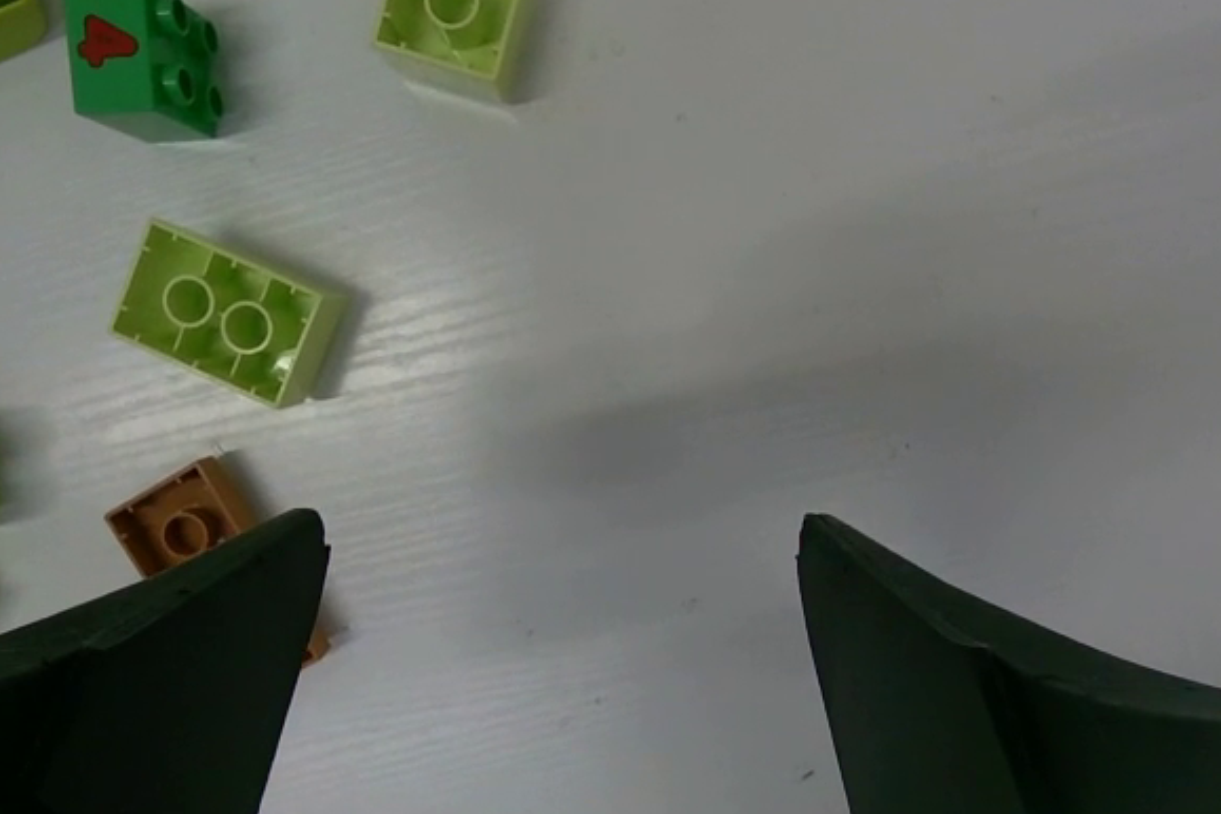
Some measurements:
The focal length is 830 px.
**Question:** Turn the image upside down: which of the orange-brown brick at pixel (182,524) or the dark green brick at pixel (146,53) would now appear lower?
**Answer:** The dark green brick

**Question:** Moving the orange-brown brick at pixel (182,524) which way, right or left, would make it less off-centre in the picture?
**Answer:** Right

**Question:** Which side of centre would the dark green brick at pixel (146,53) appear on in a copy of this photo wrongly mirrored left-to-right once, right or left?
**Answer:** Right

